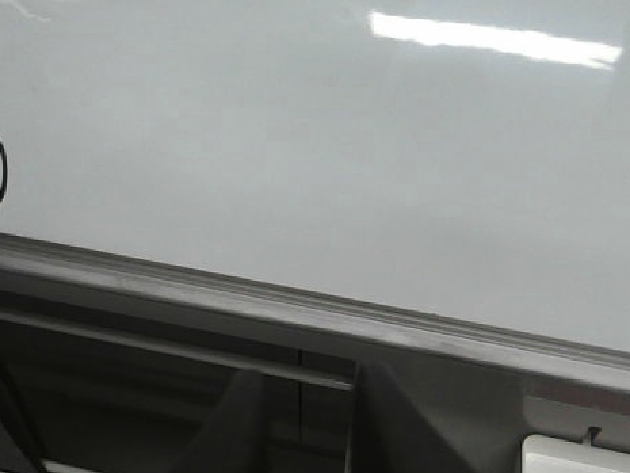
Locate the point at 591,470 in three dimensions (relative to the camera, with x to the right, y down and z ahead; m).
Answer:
(0.169, 0.143, 0.410)

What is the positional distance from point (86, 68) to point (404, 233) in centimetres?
17.0

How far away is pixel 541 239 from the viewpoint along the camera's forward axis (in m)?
0.293

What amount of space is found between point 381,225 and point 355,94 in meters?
0.061

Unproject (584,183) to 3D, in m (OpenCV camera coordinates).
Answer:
(0.114, -0.022, 0.283)

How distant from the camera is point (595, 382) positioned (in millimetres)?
302

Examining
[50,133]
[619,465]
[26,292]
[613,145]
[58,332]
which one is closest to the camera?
[613,145]

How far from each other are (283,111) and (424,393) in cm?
20.3

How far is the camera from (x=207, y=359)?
442mm

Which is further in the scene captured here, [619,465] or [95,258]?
[619,465]

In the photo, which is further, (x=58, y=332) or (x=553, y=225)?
(x=58, y=332)

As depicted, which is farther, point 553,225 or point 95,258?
point 95,258

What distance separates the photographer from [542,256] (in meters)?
0.296

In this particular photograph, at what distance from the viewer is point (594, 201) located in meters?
0.284

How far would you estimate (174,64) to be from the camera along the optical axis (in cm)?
30.8

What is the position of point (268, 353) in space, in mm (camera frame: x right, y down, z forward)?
(-29, 74, 422)

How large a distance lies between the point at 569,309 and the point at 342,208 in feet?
0.368

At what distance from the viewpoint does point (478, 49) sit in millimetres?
278

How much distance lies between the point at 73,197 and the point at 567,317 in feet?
0.803

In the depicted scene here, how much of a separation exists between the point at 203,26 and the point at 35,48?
86mm

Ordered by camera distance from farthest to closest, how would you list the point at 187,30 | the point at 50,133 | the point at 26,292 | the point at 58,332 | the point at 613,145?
the point at 58,332 > the point at 26,292 > the point at 50,133 > the point at 187,30 > the point at 613,145

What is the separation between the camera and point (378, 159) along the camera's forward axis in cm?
29.9

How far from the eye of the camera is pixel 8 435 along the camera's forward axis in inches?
23.71
